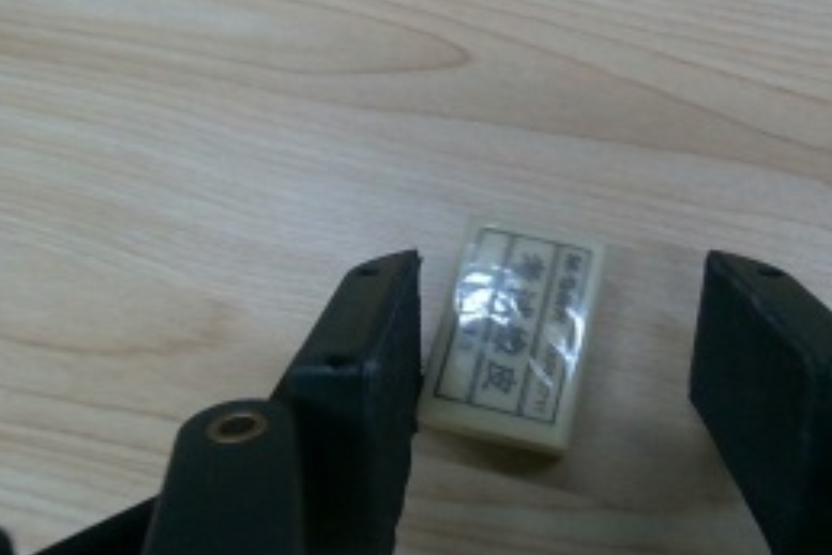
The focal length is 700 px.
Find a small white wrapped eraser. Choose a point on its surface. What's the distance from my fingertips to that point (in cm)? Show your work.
Where the fingertips would meet: pixel (545, 318), depth: about 11.2 cm
Small white wrapped eraser: pixel (512, 335), depth: about 10.2 cm
Ahead = object depth - fingertip depth = 10.2 - 11.2 = -1.0 cm
Right of the fingertips: about -0.6 cm
Down from the fingertips: about 0.2 cm
Total distance = sqrt(ahead^2 + right^2 + down^2) = sqrt((-1.0)^2 + (-0.6)^2 + 0.2^2) = 1.2 cm
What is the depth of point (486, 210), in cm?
12.4
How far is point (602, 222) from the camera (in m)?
0.12
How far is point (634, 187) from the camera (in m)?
0.12
